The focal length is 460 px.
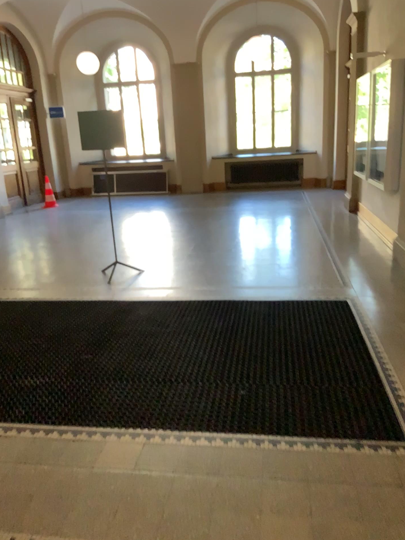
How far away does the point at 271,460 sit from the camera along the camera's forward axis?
7.13 feet

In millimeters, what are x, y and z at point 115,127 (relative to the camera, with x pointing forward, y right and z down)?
(4876, -931, -1525)

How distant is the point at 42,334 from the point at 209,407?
177 centimetres

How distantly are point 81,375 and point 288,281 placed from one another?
2.40 metres

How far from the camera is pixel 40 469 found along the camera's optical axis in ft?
7.19

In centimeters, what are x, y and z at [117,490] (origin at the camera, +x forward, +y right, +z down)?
(203, -37, 97)

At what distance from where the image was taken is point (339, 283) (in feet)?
14.9

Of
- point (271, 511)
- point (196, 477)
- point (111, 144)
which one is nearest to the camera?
point (271, 511)

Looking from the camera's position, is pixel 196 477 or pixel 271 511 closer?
pixel 271 511

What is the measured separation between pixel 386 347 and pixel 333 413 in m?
0.93

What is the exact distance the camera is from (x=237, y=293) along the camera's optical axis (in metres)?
4.40

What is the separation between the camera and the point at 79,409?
2654 mm

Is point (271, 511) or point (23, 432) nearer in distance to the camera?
point (271, 511)

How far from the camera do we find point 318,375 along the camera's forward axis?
288 cm

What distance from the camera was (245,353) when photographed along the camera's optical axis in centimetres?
322

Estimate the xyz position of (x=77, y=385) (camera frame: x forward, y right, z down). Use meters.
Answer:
(2.91, -0.80, 0.73)

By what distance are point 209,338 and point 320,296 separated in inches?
52.3

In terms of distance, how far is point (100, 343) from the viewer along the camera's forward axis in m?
3.52

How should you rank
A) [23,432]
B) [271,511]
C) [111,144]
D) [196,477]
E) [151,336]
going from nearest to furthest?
[271,511] < [196,477] < [23,432] < [151,336] < [111,144]

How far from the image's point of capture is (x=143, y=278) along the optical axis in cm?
497

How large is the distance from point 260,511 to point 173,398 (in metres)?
0.96

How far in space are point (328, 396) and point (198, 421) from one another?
0.77 meters

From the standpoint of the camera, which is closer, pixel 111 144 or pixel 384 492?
pixel 384 492
